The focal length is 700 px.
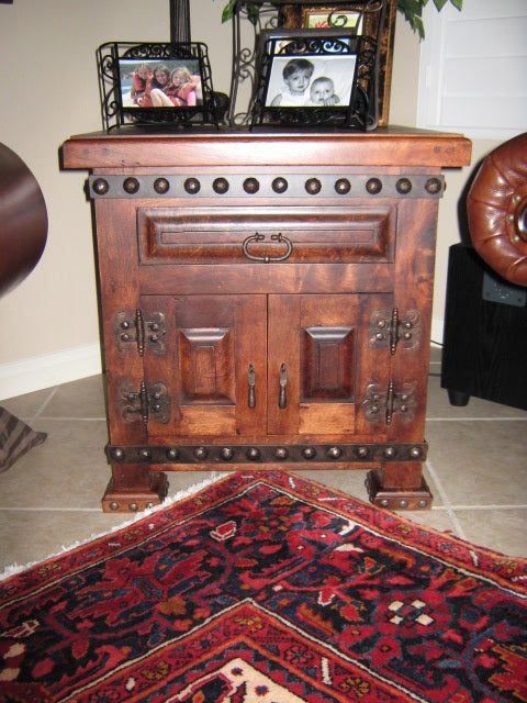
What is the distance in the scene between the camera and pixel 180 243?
4.48ft

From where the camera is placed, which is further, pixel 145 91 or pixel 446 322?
pixel 446 322

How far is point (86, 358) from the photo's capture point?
2303mm

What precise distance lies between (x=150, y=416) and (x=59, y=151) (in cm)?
101

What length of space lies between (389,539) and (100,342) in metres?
1.26

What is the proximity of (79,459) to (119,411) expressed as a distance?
363mm

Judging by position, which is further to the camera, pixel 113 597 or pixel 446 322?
pixel 446 322

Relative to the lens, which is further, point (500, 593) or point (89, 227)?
point (89, 227)

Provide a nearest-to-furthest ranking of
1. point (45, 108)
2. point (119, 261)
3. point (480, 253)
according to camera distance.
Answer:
point (480, 253) → point (119, 261) → point (45, 108)

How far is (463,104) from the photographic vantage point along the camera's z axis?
2273 millimetres

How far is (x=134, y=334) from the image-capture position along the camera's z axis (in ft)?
4.65

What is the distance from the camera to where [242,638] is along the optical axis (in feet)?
3.66

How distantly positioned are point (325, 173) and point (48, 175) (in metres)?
1.07

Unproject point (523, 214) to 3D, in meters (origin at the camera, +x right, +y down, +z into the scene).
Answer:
(0.40, -0.21, 1.09)

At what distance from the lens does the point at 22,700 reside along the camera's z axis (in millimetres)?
995

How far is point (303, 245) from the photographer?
1.37m

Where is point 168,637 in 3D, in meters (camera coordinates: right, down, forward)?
(-0.15, 0.46, 1.12)

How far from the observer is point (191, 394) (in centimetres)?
146

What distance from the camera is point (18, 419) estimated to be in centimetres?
184

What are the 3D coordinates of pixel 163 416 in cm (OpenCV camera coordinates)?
(-21, 14, 147)

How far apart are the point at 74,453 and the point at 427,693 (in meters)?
1.09

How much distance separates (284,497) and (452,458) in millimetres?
489

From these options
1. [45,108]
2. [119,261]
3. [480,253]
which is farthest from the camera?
[45,108]
